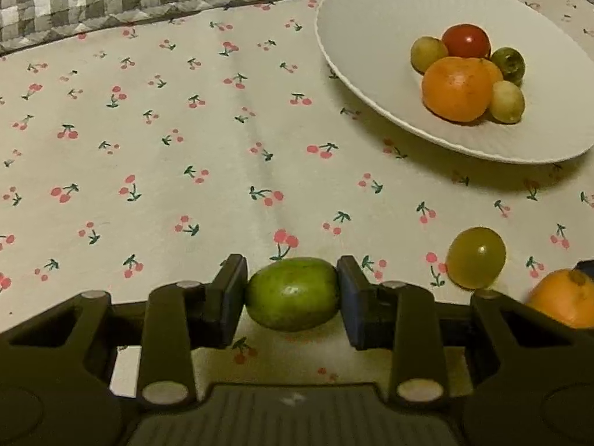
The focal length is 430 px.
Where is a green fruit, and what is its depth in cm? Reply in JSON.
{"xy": [296, 293], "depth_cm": 14.0}
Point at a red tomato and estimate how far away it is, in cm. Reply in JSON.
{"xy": [464, 41], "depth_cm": 27.8}
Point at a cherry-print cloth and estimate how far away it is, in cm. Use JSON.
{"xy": [124, 159], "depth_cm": 23.4}
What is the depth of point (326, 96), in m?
0.279
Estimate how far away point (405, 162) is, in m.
0.241
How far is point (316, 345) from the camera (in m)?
0.172
